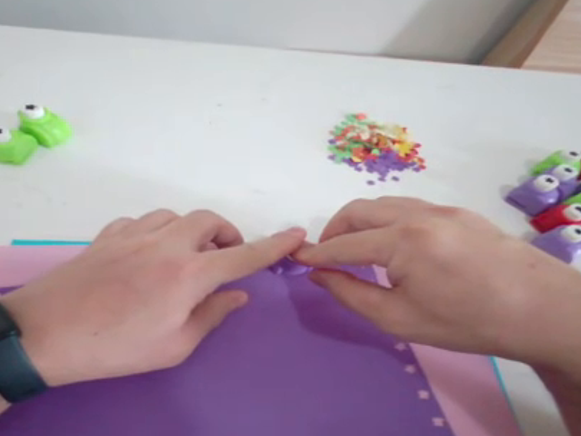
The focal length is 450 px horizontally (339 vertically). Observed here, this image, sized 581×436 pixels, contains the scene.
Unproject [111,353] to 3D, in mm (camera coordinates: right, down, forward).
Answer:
(-77, 77, 178)

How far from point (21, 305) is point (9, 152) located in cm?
17.6

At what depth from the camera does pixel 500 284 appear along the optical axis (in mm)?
189

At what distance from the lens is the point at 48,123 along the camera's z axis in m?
0.310

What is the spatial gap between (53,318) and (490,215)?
1.071ft

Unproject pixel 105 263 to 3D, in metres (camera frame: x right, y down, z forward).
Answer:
(-0.087, 0.028, 0.200)

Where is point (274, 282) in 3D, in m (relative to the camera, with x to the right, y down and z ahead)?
(-0.011, 0.054, 0.279)

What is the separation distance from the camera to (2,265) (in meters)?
0.250

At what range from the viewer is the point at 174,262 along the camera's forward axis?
0.200 meters

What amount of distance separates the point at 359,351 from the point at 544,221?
0.673 feet

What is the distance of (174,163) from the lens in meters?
0.340

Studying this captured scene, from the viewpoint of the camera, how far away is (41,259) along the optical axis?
0.260 metres

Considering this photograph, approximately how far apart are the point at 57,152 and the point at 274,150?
0.542 ft

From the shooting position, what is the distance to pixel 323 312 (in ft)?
0.910

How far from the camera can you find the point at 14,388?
0.152 meters

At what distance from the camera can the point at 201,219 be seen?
0.244 meters
